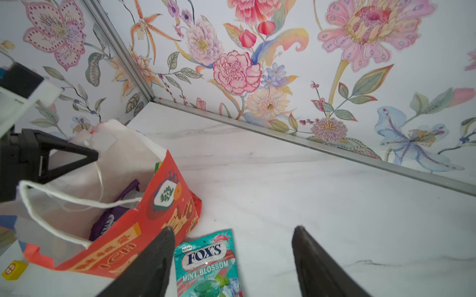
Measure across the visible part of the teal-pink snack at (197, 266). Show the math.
True span ≈ 13.2 cm
Edge pixels: (175, 269), (237, 262)
Apparent span = √((237 - 175)² + (269 - 262)²) = 62 px
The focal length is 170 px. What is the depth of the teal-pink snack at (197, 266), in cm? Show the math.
Distance = focal length × true span / apparent span = 170 × 13.2 / 62 = 36.2 cm
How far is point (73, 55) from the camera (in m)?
0.51
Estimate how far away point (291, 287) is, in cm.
32.7
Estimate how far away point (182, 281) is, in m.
0.34
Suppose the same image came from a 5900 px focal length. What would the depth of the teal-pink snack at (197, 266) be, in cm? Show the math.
Distance = focal length × true span / apparent span = 5900 × 13.2 / 62 = 1256.1 cm
